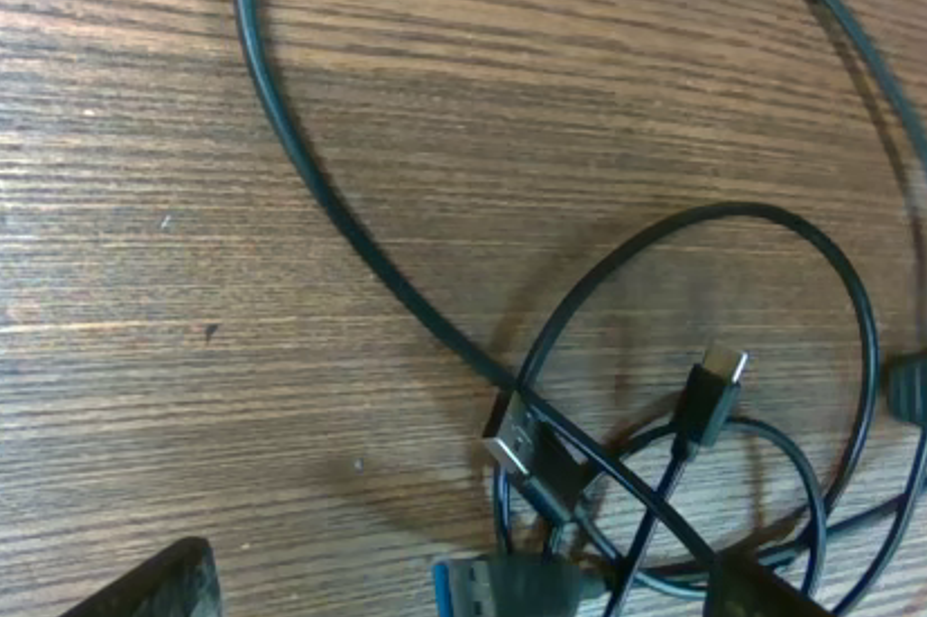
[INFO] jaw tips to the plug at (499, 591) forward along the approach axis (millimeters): 42
